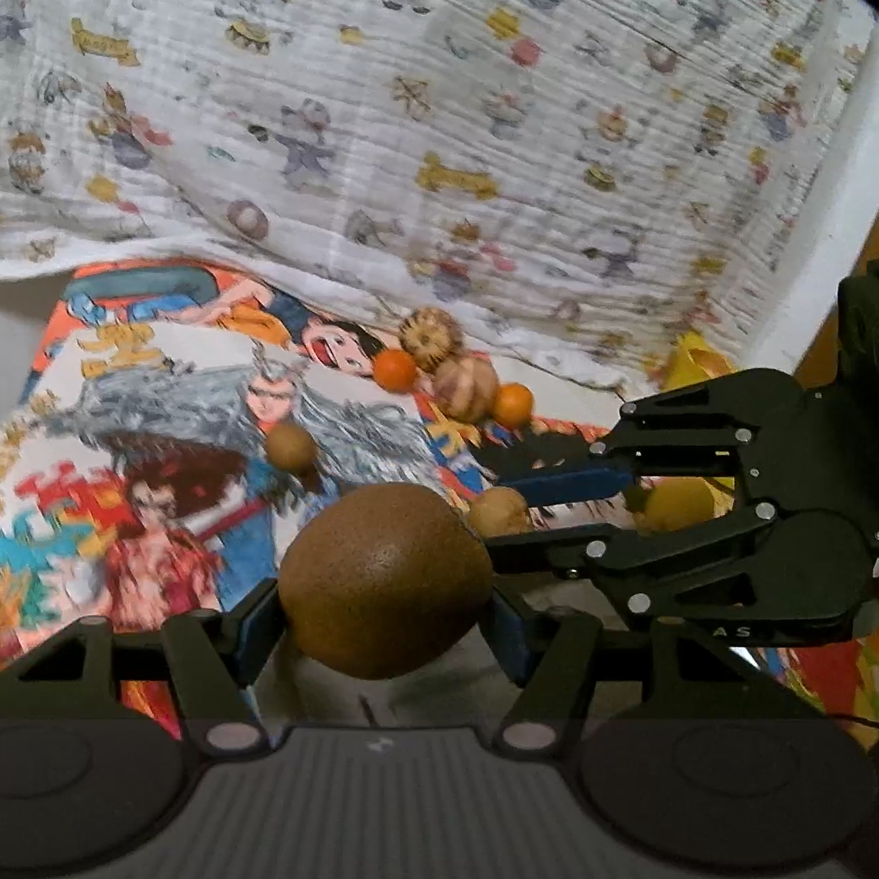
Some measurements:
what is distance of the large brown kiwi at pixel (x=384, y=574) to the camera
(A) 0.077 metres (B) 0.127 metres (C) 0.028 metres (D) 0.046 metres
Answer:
B
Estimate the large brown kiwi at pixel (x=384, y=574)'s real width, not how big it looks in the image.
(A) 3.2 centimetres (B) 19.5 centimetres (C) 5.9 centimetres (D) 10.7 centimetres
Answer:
C
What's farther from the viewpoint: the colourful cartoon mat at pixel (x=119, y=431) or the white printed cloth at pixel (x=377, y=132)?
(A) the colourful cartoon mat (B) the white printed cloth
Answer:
B
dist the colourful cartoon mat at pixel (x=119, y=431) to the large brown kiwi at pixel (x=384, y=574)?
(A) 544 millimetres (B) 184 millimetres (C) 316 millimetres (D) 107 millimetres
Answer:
B
